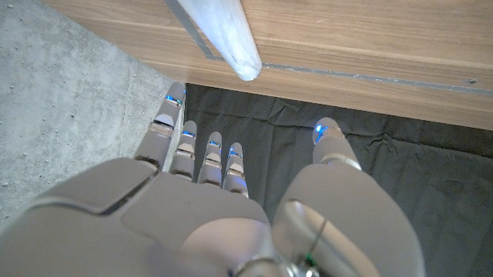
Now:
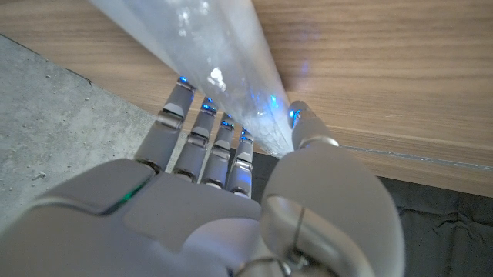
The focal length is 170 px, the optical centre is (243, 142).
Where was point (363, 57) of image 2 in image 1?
out of view
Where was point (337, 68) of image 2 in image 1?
out of view
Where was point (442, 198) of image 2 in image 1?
[376, 122]
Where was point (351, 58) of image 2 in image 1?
out of view
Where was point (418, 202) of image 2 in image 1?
[358, 127]
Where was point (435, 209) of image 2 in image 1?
[369, 132]
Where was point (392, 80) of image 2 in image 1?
out of view
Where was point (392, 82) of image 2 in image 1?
out of view
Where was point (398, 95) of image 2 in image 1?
out of view
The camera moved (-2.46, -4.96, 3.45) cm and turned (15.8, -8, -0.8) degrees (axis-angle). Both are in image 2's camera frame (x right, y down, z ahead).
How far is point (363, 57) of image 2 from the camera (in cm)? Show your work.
Match in image 1: out of view, so can't triangulate
Depth by eye ≈ 9.0 cm
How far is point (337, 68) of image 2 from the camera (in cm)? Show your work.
Match in image 1: out of view, so can't triangulate
Depth by eye ≈ 10.2 cm
